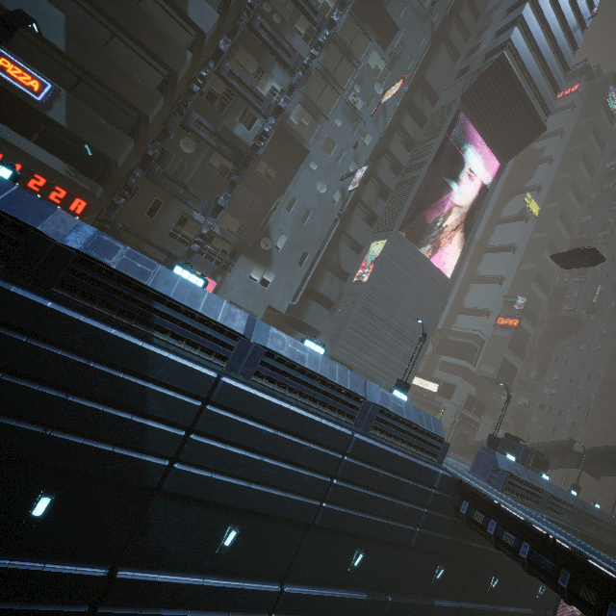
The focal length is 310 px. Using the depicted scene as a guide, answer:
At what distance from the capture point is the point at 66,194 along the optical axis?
17.2 m

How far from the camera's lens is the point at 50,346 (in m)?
7.59

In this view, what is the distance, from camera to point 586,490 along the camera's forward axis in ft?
208

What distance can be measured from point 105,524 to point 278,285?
17377mm

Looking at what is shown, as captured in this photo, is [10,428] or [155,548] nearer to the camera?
[10,428]

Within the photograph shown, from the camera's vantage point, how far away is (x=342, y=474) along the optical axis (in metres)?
12.1

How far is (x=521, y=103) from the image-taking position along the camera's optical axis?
29.5 m

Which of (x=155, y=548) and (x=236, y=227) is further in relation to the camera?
(x=236, y=227)

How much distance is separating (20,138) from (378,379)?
89.8 feet

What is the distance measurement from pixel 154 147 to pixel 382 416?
18575mm

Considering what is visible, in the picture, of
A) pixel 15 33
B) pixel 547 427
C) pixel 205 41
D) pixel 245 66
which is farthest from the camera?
pixel 547 427

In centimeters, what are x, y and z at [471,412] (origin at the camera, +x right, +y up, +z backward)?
(2542, -1627, -4800)

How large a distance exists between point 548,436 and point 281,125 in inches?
2406

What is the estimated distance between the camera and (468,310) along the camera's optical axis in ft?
167

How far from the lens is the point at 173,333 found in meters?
9.45

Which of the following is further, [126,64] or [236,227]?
[236,227]

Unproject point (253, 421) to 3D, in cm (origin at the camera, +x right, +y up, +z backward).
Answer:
(-182, -380, -1034)

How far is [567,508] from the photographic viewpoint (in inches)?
893

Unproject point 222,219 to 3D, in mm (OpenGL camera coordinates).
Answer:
(-7160, 7403, -25891)

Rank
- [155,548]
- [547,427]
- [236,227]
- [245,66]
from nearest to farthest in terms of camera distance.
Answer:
[155,548]
[245,66]
[236,227]
[547,427]

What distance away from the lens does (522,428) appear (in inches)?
2290

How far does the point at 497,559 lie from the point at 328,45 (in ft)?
121

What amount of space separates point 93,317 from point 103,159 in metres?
12.0
